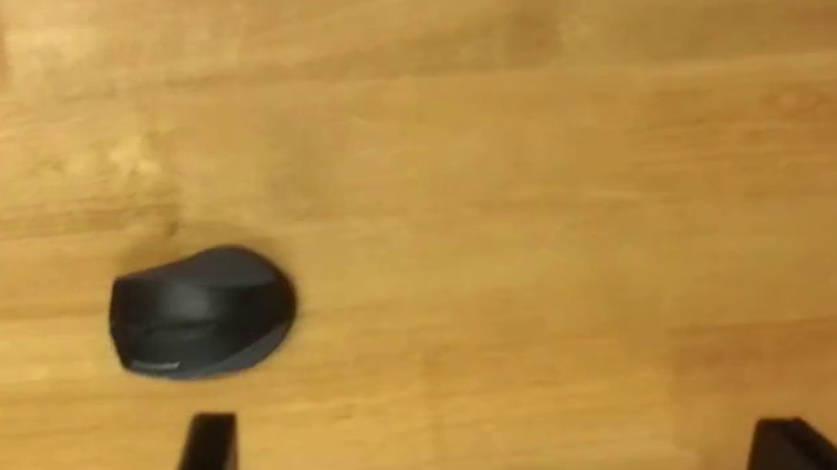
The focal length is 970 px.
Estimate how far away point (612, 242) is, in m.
0.549
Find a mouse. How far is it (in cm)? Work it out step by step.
Position in the image: (199, 308)
Endpoints: (115, 344), (295, 287)
Apparent size = √((295 - 115)² + (344 - 287)²) = 189 px
Physical size ≈ 10.2 cm
Depth = focal length · physical size / apparent size = 970 · 10.2 / 189 = 52.3 cm
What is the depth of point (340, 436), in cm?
56.7
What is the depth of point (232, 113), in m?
0.523
